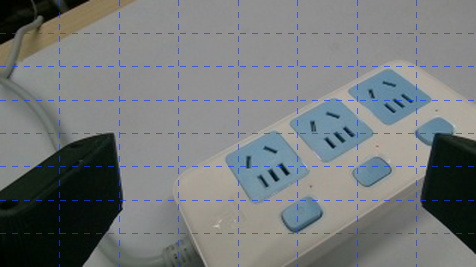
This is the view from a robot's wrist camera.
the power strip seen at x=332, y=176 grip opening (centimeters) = 7.1
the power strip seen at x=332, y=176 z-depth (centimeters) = 15.6
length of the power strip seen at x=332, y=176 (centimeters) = 16.4
